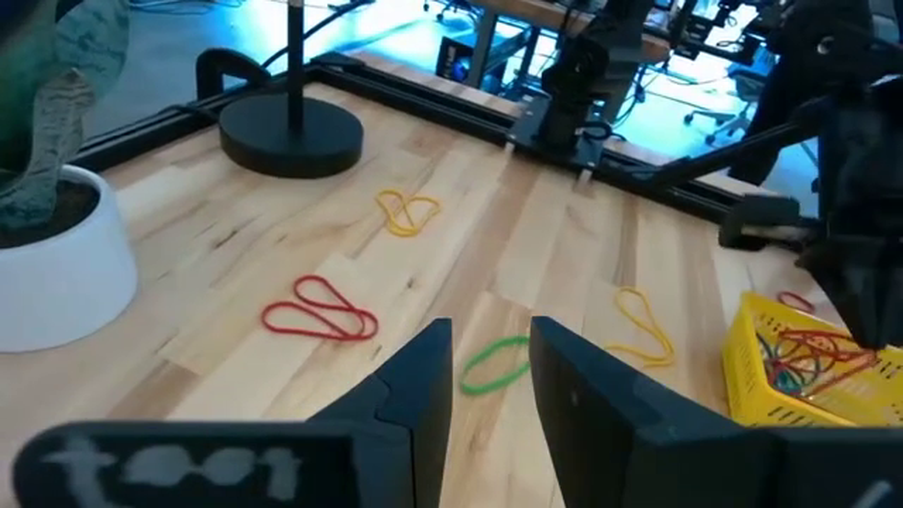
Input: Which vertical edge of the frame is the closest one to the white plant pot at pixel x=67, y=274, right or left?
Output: Left
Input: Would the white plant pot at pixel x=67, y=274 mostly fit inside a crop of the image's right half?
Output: No
